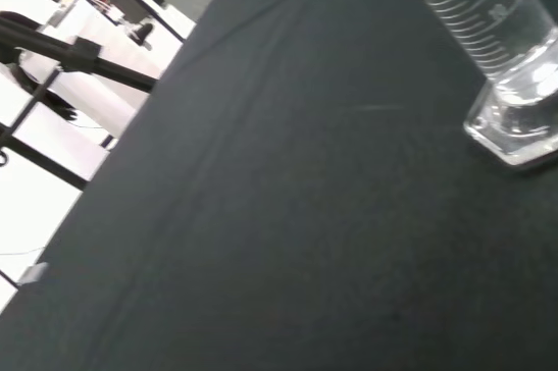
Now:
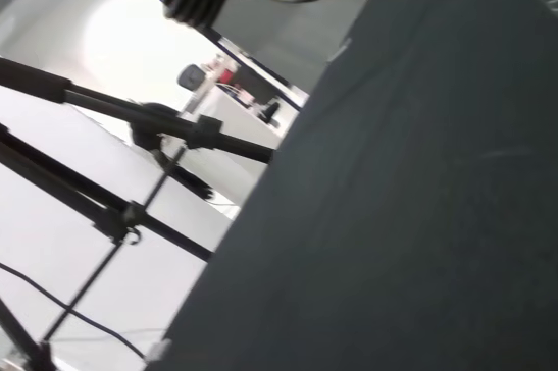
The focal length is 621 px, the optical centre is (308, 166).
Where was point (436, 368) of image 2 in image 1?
[312, 286]
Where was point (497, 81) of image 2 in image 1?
[377, 41]
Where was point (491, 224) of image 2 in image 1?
[364, 170]
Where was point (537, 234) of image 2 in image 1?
[400, 180]
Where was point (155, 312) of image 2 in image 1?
[12, 236]
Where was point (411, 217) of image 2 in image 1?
[295, 159]
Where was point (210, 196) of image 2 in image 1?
[73, 117]
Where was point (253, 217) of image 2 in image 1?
[135, 145]
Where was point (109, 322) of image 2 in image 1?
out of view
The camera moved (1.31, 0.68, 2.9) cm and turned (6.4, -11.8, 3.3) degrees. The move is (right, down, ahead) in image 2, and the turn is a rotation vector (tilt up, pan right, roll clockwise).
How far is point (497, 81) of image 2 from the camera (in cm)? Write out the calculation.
Match in image 1: (377, 41)
Lens distortion: small
With the camera's turn undone = (377, 41) rotated by (-6.4, 11.8, -3.3) degrees = (503, 101)
Disparity in y = 101 − 81 = 20 px
Pixels from centre = 101 − 166 = -65 px
Depth = (focal length × move down − pixels from centre × move ahead) / disparity = (621 × 0.68 − (-65) × 2.9) / 20 = (422.28 − (-188.5)) / 20 = 610.78 / 20 = 30.5 cm
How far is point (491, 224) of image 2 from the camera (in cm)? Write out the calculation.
Match in image 1: (364, 170)
Lens distortion: small
With the camera's turn undone = (364, 170) rotated by (-6.4, 11.8, -3.3) degrees = (500, 234)
Disparity in y = 234 − 224 = 10 px
Pixels from centre = 234 − 166 = 68 px
Depth = (focal length × move down − pixels from centre × move ahead) / disparity = (621 × 0.68 − 68 × 2.9) / 10 = (422.28 − 197.2) / 10 = 225.08 / 10 = 22.5 cm
